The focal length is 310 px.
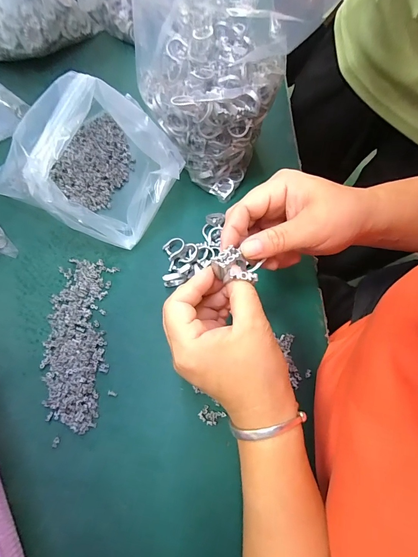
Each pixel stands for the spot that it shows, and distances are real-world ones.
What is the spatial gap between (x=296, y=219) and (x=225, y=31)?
10.12 inches

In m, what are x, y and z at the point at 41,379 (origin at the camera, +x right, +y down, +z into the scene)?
(-0.161, 0.099, 0.290)

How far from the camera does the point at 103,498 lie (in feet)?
0.842

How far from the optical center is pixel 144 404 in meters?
0.286

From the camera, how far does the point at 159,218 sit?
369 millimetres

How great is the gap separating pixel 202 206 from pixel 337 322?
0.249 m

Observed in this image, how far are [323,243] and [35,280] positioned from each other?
29.3cm

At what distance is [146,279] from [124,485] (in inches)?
7.72

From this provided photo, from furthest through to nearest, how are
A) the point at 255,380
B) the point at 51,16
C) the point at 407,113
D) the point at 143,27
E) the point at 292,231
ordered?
1. the point at 143,27
2. the point at 51,16
3. the point at 407,113
4. the point at 292,231
5. the point at 255,380

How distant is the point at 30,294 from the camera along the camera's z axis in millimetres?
325

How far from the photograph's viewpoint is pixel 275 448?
0.597 ft

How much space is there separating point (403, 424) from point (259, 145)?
13.94 inches

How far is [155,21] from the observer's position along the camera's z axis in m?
0.485

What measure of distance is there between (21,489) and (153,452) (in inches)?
4.53

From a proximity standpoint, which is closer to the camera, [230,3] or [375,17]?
[375,17]

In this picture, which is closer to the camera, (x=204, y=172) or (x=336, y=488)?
(x=336, y=488)

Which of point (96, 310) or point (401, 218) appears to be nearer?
point (401, 218)

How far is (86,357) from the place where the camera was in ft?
0.962

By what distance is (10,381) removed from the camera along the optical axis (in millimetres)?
289

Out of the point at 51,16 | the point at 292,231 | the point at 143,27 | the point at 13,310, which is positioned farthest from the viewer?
the point at 143,27

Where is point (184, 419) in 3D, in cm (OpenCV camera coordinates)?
(-2.3, 13.4, 28.1)

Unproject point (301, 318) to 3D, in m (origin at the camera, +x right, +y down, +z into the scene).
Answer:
(0.100, 0.045, 0.327)

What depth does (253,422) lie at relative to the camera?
18.9cm
